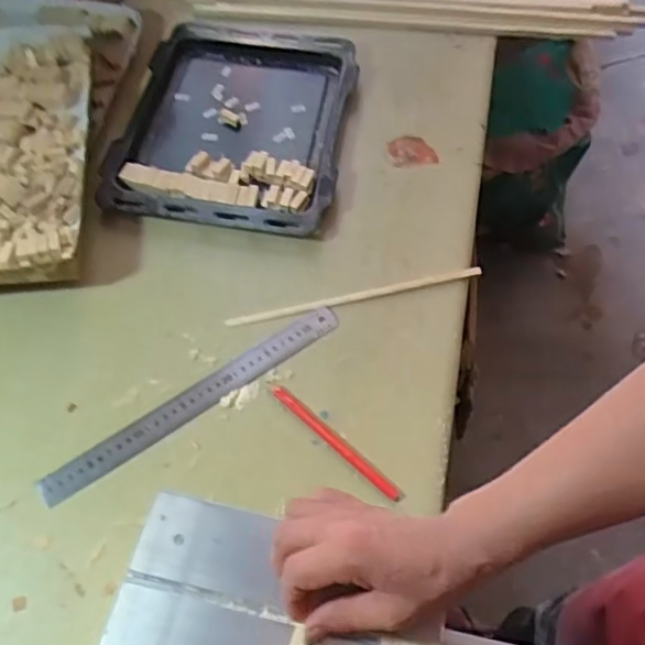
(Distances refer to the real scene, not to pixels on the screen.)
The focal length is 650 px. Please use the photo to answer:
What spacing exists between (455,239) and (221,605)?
486mm

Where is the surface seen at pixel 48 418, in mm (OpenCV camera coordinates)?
(-266, 94, 633)

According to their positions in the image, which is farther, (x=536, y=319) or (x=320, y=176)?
(x=536, y=319)

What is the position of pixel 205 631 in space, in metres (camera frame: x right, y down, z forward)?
(-0.081, 0.214, 0.452)

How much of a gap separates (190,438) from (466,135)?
1.753ft

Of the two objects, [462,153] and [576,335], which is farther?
[576,335]

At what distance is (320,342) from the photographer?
687 millimetres

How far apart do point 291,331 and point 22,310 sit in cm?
28.6

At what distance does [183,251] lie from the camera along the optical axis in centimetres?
73.3

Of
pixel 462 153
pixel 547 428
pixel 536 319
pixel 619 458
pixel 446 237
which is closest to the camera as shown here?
pixel 619 458

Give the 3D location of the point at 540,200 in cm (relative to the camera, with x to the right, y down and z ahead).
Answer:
(51.5, -28.7, 153.6)

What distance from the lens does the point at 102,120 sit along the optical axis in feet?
2.751

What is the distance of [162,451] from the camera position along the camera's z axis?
0.611 meters

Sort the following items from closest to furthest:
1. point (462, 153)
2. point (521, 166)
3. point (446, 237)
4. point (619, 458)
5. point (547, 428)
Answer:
1. point (619, 458)
2. point (446, 237)
3. point (462, 153)
4. point (521, 166)
5. point (547, 428)

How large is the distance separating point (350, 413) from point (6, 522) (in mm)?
329

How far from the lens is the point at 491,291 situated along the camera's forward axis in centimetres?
158.0

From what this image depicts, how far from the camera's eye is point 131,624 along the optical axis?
17.79 inches

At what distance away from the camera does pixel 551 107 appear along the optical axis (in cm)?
147.8

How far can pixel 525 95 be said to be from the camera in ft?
4.685

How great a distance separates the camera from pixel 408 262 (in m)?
0.747

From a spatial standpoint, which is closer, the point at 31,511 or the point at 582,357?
the point at 31,511

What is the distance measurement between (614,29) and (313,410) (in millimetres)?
784

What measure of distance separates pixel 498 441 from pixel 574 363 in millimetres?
301
